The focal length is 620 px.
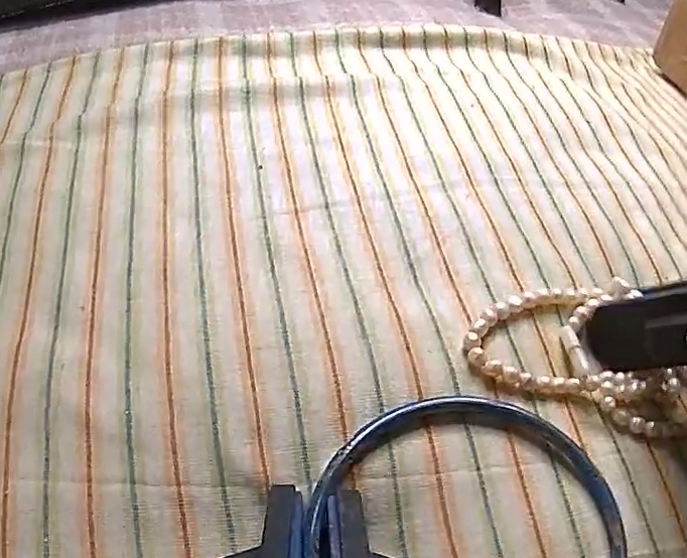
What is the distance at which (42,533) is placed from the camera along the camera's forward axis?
10.6 cm

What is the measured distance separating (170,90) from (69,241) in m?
0.077

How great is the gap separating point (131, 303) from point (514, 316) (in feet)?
0.318

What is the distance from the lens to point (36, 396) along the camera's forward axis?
12.6 cm

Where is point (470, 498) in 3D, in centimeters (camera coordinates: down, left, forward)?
(4.6, -2.7, 12.4)

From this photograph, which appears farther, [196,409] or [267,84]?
[267,84]

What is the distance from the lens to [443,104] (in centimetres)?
22.0

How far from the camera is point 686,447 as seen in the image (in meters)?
0.137

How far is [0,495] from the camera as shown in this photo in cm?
10.9

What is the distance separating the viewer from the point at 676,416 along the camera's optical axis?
0.465ft

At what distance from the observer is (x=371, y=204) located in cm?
18.1

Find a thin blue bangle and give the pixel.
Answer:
(607, 508)

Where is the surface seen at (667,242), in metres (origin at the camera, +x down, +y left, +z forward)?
(-0.015, -0.109, 0.190)

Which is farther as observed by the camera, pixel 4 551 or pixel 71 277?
pixel 71 277

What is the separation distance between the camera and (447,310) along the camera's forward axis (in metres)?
0.157

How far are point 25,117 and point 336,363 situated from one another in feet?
0.466

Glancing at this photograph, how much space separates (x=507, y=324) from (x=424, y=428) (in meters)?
0.039

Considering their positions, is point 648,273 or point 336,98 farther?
point 336,98
